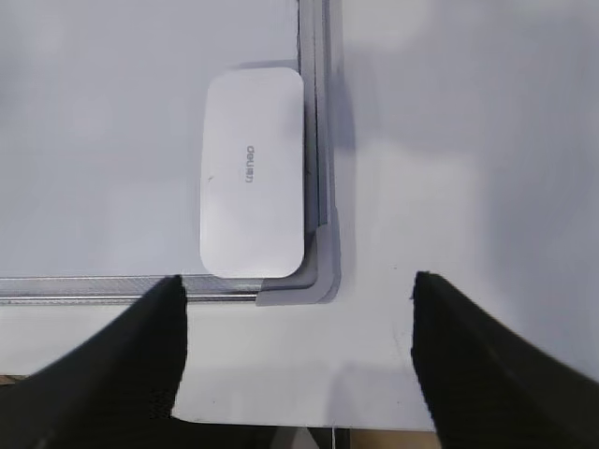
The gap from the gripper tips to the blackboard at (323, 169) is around 184 mm.
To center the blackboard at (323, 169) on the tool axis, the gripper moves 20 mm right and 28 mm down.
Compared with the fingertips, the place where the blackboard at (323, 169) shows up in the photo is higher.
